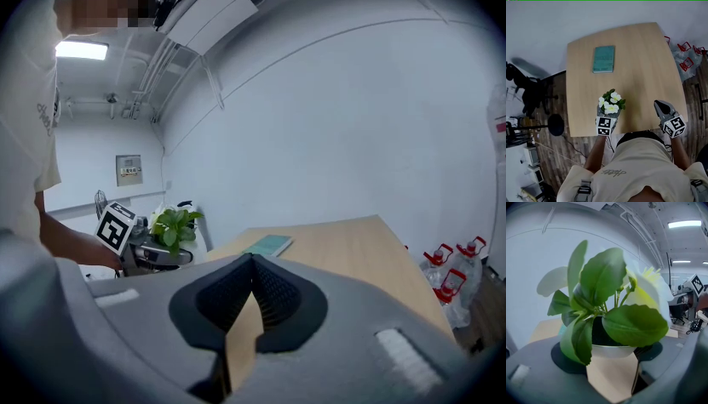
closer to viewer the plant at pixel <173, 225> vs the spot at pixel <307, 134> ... The plant at pixel <173, 225>.
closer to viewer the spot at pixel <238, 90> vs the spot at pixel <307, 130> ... The spot at pixel <307, 130>.
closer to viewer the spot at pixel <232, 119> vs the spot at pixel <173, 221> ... The spot at pixel <173, 221>.
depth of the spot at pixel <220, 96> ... 110.2cm.
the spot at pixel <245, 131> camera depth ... 103.6cm.
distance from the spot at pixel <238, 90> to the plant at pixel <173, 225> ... 133.6cm.
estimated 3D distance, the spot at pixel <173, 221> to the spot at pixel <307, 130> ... 91.6cm.
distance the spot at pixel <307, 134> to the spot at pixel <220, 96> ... 102.3cm.
